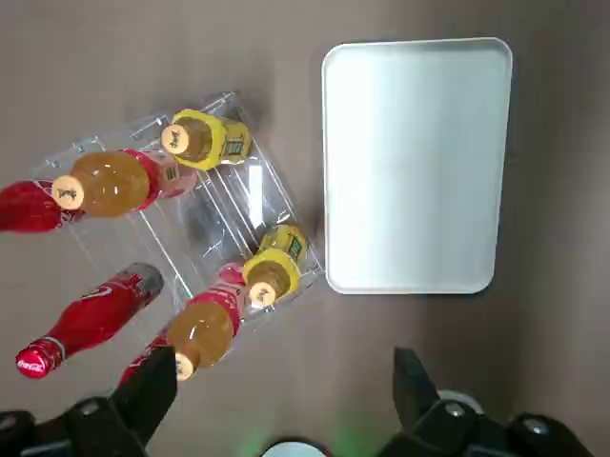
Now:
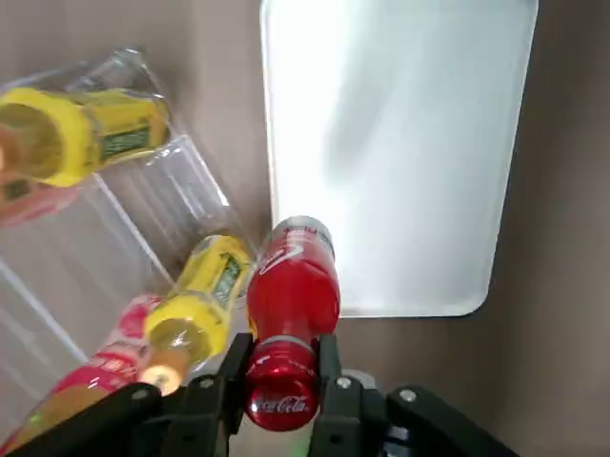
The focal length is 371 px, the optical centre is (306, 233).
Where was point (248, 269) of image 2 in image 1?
[306, 249]
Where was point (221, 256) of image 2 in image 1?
[289, 235]
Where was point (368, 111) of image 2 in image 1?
[395, 133]
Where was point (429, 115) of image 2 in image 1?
[440, 135]
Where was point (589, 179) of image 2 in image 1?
[565, 181]
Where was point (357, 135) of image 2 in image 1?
[388, 150]
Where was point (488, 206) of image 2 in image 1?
[489, 202]
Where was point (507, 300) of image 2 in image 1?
[510, 281]
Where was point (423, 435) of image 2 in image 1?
on the gripper
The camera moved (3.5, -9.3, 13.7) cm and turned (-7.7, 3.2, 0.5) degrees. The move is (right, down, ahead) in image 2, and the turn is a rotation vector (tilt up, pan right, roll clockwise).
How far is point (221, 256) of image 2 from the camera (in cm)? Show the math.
In image 1: (289, 235)
Lens distortion: small
Without the rotation = (289, 235) rotated by (7.7, -3.2, -0.5) degrees = (268, 185)
Disparity in y = 185 - 256 = -71 px
Pixels from centre = 185 - 233 = -48 px
Depth = (focal length · move down - pixels from centre · move ahead) / disparity = (371 · (-9.3) - (-48) · 13.7) / (-71) = (-3450.3 - (-657.6)) / (-71) = -2792.7 / (-71) = 39.3 cm
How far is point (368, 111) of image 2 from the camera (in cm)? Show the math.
In image 1: (395, 133)
Lens distortion: small
Without the rotation = (395, 133) rotated by (7.7, -3.2, -0.5) degrees = (376, 78)
Disparity in y = 78 - 111 = -33 px
Pixels from centre = 78 - 233 = -155 px
Depth = (focal length · move down - pixels from centre · move ahead) / disparity = (371 · (-9.3) - (-155) · 13.7) / (-33) = (-3450.3 - (-2123.5)) / (-33) = -1326.8 / (-33) = 40.2 cm
